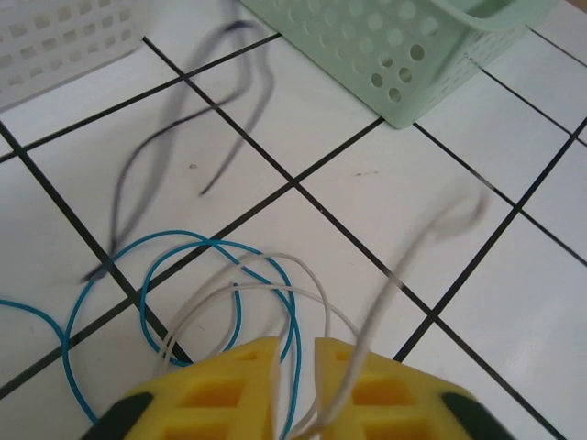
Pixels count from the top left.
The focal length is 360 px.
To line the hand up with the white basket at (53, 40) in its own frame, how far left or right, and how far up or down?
11.5 cm left / 7.4 cm up

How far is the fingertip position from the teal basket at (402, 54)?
17.3 cm

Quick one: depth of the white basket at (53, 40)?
17.1 cm

